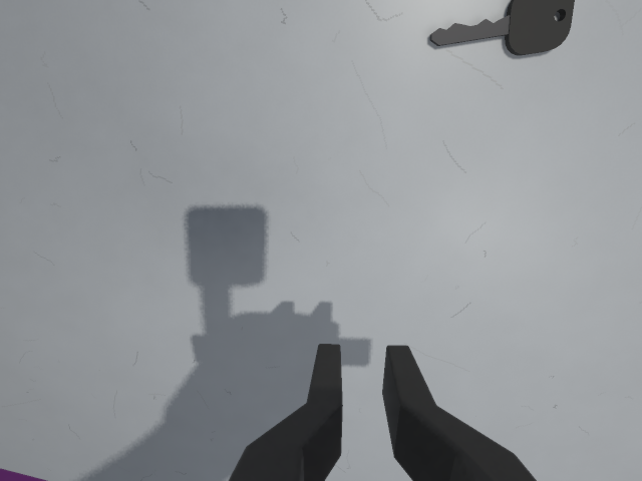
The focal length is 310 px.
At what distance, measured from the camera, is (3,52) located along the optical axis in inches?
5.31

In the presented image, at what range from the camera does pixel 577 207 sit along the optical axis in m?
0.148

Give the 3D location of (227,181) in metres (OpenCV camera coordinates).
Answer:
(-0.046, -0.029, 0.152)

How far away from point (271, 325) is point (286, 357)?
2.5cm

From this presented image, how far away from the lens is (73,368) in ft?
0.673

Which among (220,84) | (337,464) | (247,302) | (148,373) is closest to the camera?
(220,84)

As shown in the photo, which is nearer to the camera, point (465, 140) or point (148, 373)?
point (465, 140)

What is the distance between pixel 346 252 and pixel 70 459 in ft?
0.908

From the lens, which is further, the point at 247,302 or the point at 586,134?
the point at 247,302

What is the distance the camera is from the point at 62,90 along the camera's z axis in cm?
14.0

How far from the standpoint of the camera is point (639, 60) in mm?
125

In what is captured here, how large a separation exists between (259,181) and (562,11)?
138mm

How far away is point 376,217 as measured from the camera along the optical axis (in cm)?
15.5

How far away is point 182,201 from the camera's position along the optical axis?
0.157 meters

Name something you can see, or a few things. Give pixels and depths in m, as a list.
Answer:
- key (518,27): 0.120 m

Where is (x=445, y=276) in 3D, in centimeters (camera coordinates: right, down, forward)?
(6.6, 1.9, 16.6)

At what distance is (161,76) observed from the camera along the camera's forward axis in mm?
135

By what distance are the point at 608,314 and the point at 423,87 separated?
0.158m
